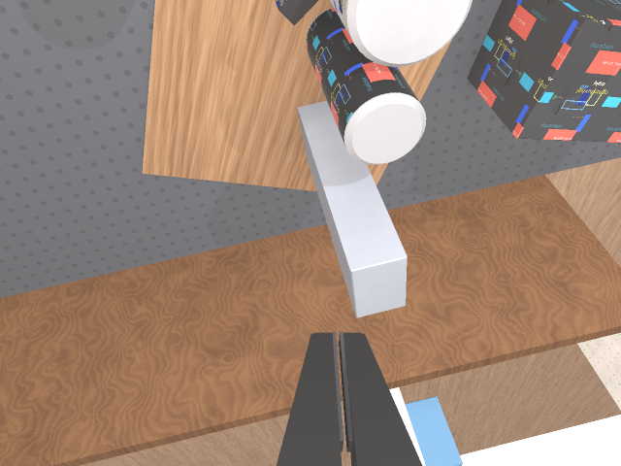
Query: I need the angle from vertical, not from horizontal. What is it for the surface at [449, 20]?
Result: 90 deg
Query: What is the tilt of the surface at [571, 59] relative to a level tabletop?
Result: 0 deg
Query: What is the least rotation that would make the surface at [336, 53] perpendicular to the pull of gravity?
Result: 90 deg
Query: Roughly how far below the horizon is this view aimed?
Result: 41 deg
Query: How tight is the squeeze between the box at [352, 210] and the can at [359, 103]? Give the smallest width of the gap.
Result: 2.8 centimetres
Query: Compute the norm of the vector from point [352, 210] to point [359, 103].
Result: 7.9 centimetres
